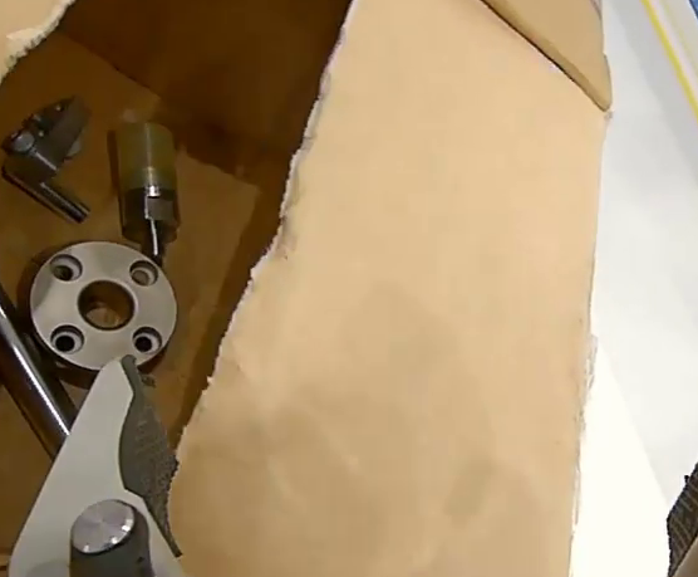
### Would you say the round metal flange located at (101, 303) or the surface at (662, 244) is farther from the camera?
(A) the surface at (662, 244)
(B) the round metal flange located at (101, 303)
A

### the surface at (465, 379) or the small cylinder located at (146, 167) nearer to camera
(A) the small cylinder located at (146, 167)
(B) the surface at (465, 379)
B

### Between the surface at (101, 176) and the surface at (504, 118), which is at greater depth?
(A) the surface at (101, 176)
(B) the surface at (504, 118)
A

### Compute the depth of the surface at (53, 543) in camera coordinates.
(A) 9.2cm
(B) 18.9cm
A

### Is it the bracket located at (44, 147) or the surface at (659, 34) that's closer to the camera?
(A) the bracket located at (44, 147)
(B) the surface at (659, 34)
A

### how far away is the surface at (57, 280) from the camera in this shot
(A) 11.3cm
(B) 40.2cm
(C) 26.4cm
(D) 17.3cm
C

